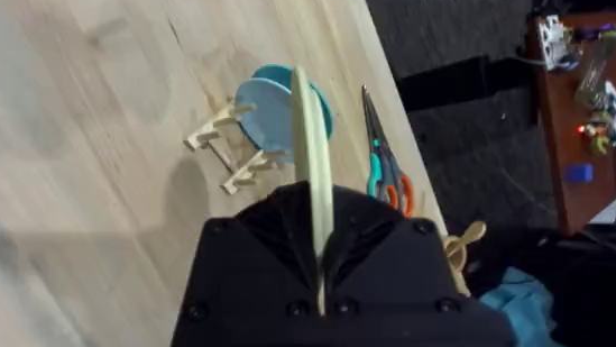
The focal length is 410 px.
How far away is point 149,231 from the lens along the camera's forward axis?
0.443 m

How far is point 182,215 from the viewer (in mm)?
464

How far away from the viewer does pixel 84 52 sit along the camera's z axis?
0.412 m

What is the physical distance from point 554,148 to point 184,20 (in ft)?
3.897

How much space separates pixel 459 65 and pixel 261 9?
1172 millimetres

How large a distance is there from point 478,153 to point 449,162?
11.48 inches

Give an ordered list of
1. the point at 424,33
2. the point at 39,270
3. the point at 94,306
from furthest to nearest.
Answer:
the point at 424,33 > the point at 94,306 > the point at 39,270

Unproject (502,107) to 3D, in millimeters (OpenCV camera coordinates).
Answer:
(1235, -422, 2577)

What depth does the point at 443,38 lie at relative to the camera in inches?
88.62

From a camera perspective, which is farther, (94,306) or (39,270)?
(94,306)

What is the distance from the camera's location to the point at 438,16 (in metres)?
2.226

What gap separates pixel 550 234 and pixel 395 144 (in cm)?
250.2

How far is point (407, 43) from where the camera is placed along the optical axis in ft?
6.814

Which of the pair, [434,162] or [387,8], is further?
[434,162]

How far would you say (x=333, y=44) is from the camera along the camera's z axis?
598 mm

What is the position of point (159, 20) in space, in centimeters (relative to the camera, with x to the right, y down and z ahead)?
(-16.4, -17.0, 45.6)

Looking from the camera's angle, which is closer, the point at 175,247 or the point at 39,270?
the point at 39,270

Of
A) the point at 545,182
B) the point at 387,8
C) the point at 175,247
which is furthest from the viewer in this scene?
the point at 545,182

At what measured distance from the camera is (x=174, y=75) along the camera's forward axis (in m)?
0.463

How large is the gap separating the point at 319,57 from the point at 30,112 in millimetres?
353

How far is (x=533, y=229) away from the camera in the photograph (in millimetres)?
2733

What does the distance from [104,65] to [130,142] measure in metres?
0.081

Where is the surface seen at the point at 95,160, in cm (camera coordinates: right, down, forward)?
(-21.2, -1.4, 41.5)
